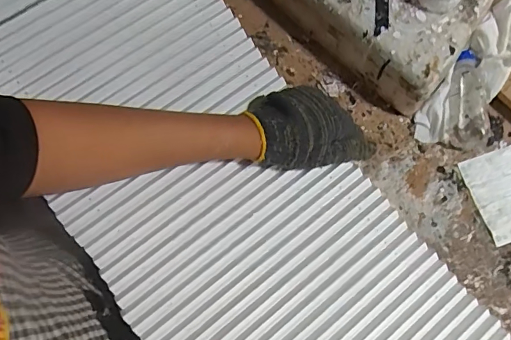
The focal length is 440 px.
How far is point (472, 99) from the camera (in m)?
0.590
